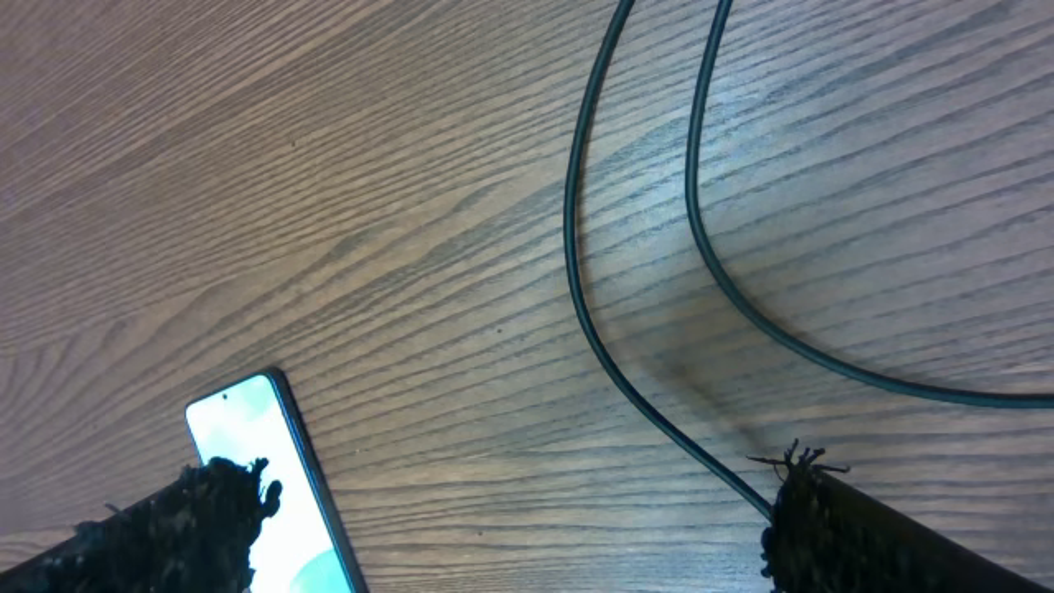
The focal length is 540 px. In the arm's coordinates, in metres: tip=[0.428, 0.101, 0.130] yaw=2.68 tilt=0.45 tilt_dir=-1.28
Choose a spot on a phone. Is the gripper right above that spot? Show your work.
Phone: pixel (242, 420)
Where the gripper would land: (627, 345)
Offset right in the picture ≈ -0.206 m
Offset up in the picture ≈ -0.057 m
Picture right, in the arm's axes = (cos(yaw), sin(yaw)) = (cos(2.68), sin(2.68)) = (-0.895, 0.445)
Picture up, in the arm's axes = (-sin(yaw), cos(yaw)) = (-0.445, -0.895)
Move = offset right × picture right + offset up × picture up = -0.206 × (-0.895, 0.445) + (-0.057) × (-0.445, -0.895) = (0.210, -0.041) m
Target = tip + move = (0.428, 0.101) + (0.210, -0.041) = (0.638, 0.060) m
Distance to move = √(0.210² + (-0.041)²) = 0.214 m
Lined up (within 0.02 m)? 0.214 ≥ 0.02, so no
